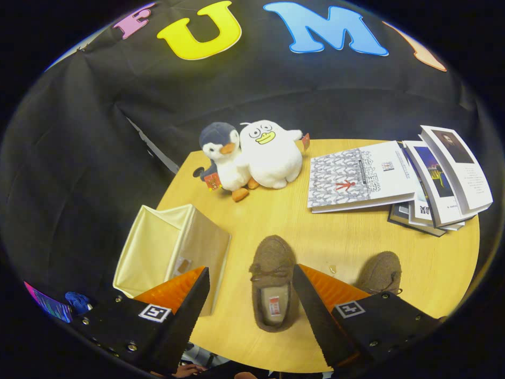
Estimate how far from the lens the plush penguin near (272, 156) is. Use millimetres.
399
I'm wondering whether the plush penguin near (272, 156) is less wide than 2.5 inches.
nope
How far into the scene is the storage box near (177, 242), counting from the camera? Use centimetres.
27.5
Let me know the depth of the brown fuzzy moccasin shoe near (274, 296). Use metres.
0.269
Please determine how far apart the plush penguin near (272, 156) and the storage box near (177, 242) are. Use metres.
0.296
